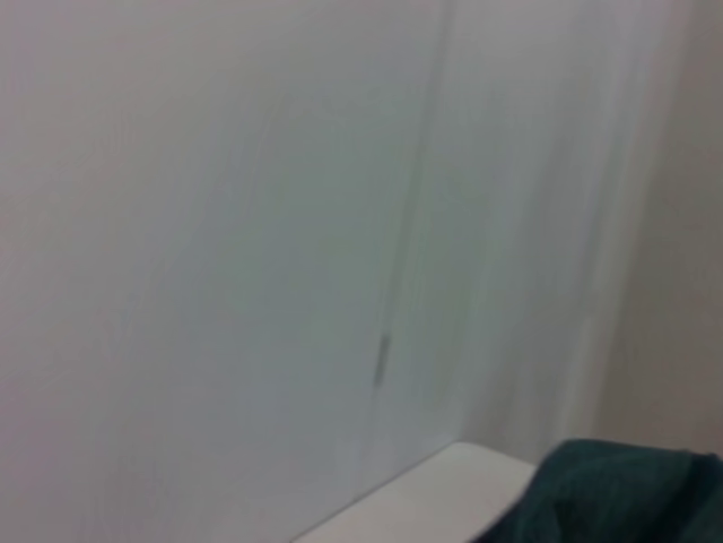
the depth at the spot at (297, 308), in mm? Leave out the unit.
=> 429
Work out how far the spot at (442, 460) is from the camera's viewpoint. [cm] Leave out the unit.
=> 68.8
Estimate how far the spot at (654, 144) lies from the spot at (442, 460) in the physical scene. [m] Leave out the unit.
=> 0.882
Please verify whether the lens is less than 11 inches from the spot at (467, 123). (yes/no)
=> no
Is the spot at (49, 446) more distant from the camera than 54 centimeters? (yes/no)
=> no
